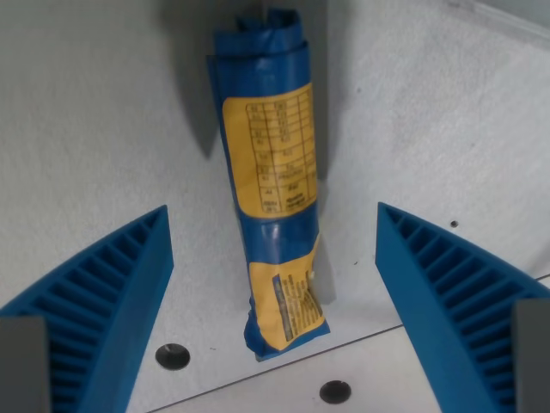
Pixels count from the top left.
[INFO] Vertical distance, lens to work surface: 21.4 centimetres
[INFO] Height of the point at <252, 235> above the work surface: 2.9 centimetres
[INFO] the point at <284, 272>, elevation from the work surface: 3.3 centimetres
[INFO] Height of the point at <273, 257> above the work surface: 3.3 centimetres
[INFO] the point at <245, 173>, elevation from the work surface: 2.9 centimetres
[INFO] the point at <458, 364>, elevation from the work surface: 13.8 centimetres
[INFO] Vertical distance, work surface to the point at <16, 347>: 14.5 centimetres
